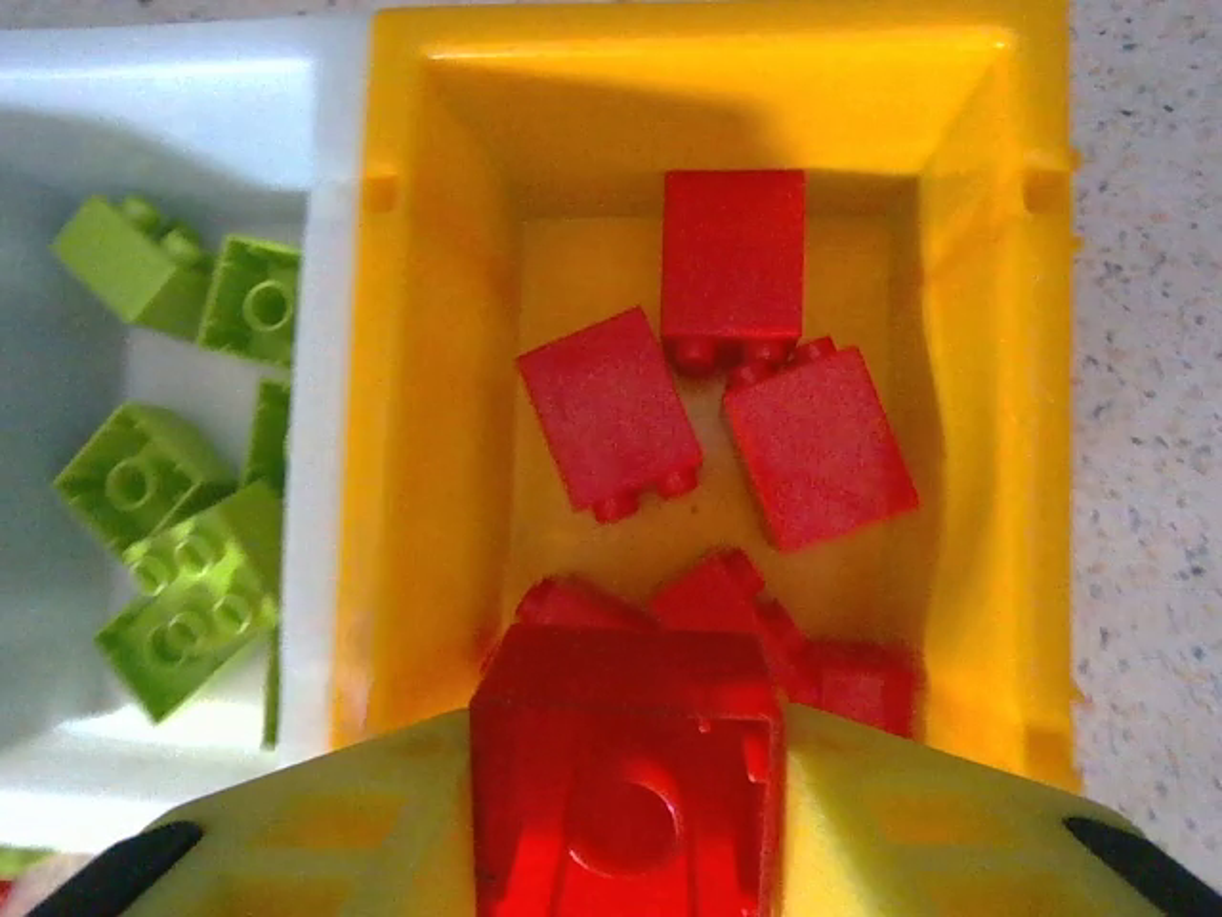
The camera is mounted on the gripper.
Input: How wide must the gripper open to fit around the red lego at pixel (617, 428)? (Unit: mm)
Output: 32
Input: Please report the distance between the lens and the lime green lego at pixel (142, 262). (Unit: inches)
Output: 7.4
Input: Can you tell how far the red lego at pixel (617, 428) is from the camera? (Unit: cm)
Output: 17.0
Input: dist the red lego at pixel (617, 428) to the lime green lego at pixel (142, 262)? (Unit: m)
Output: 0.129
